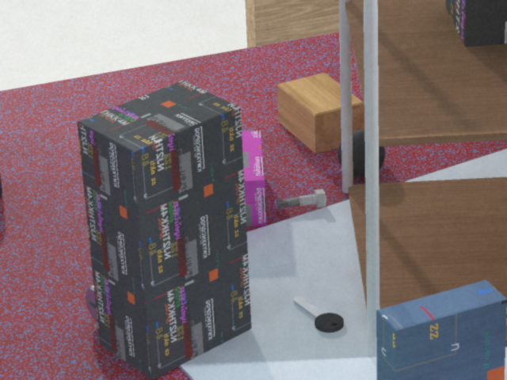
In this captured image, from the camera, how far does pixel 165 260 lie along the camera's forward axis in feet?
3.73

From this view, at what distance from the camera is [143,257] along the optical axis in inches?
44.25

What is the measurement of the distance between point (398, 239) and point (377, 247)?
172 mm

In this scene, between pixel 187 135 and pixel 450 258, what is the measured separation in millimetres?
273

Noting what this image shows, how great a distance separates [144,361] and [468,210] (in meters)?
0.32

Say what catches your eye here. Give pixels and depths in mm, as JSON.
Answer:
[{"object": "box", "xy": [166, 226], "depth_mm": 1128}, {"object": "key", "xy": [321, 318], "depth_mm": 1223}]

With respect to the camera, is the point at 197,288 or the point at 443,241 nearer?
the point at 197,288

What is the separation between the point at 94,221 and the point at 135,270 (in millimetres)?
47

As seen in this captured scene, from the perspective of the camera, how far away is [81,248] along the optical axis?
133.6 centimetres

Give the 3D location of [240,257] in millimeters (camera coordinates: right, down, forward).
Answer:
(-9, 47, 1187)

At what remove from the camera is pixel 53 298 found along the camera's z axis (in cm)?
127.4

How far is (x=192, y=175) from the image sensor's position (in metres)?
1.13

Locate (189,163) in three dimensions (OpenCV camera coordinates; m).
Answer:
(-0.042, -0.017, 1.122)

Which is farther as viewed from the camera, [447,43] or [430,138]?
[447,43]

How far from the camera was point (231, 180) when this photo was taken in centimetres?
115.4

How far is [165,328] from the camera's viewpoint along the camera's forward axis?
1.16 m

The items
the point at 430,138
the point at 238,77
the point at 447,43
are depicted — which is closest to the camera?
the point at 430,138

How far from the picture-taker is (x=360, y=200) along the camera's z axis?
1.37 meters
